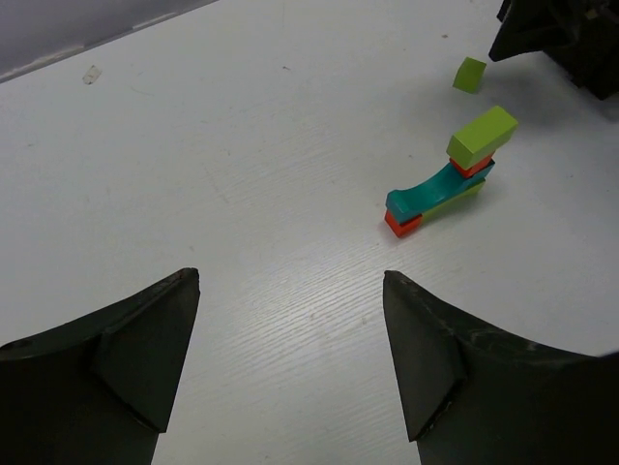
* **camera range to the red block near column 400, row 230:** 365 millimetres.
* **required jaw opening for the lime green block near column 482, row 136:** 30 millimetres.
* **distance the long teal block near column 407, row 203 to the red block near column 400, row 230:** 32 millimetres.
* **depth at the long teal block near column 407, row 203:** 343 millimetres.
